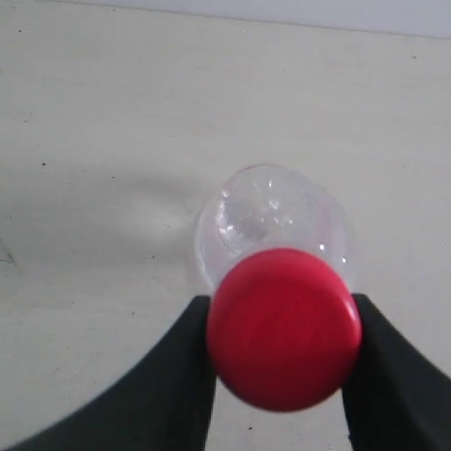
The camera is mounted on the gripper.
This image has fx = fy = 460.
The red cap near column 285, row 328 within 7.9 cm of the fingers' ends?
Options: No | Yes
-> Yes
